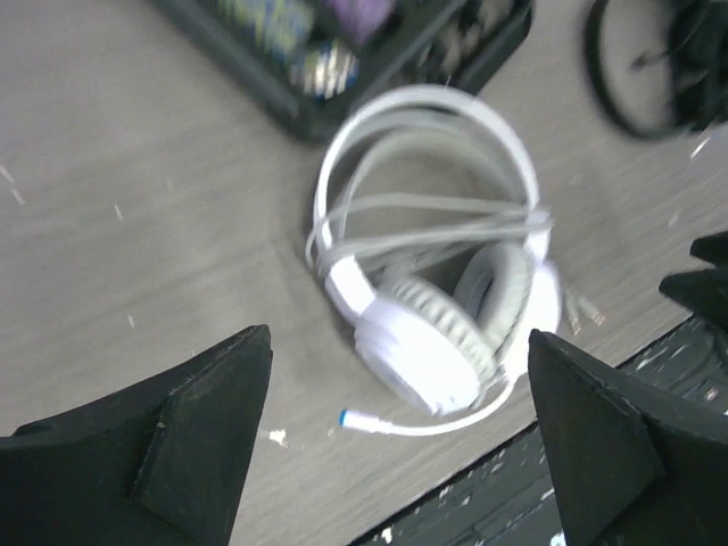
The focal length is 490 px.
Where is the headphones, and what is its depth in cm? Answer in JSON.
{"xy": [440, 341], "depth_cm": 29.4}
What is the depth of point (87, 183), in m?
0.32
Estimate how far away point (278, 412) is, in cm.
35.5
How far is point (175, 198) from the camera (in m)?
0.34
